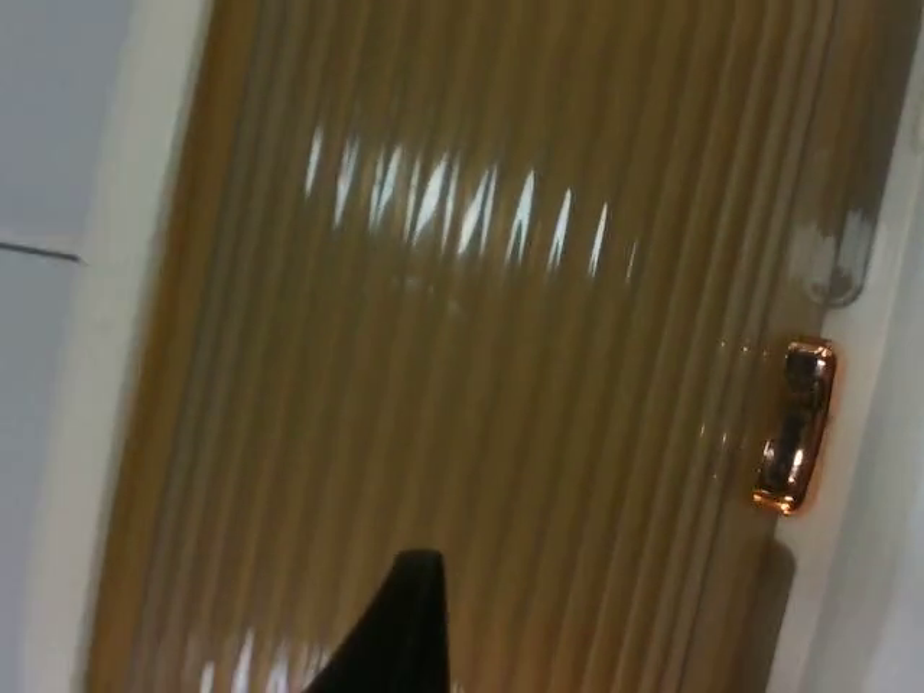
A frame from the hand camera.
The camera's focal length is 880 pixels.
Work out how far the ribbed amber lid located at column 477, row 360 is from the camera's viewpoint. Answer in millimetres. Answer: 225
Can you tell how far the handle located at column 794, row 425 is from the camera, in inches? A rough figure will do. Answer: 9
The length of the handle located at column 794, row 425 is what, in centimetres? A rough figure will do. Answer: 4
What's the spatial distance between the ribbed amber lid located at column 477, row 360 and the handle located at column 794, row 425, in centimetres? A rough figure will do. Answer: 8
